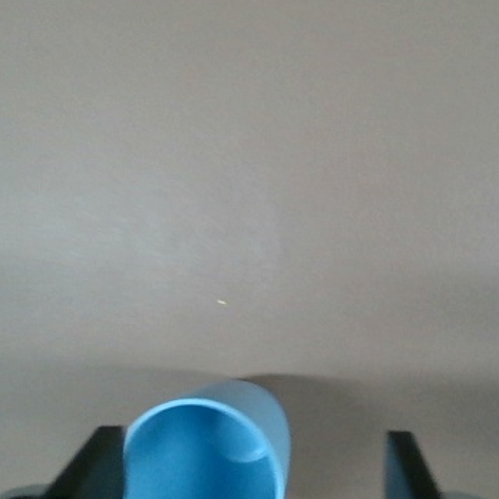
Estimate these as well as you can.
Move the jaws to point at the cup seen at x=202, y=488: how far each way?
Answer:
The offset is 3.9 cm left and 7.9 cm down.
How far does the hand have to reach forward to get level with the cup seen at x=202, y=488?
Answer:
14.2 cm in the pointing direction.
